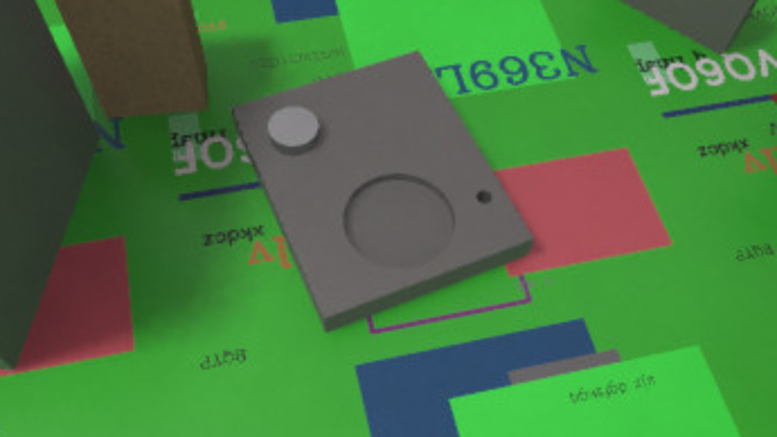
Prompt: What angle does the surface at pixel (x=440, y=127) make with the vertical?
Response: 90°

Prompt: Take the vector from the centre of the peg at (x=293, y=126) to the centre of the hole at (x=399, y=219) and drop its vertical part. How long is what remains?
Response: 68 millimeters

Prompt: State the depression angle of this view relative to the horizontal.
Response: 57°

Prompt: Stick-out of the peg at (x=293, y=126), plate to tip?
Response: 8 millimeters

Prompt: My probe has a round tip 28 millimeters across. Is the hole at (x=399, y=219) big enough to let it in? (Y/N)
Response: Y

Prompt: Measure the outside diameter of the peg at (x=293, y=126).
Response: 24 millimeters

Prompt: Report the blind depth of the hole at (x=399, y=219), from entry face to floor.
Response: 5 millimeters

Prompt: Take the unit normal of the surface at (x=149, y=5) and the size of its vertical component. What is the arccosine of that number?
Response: 90°

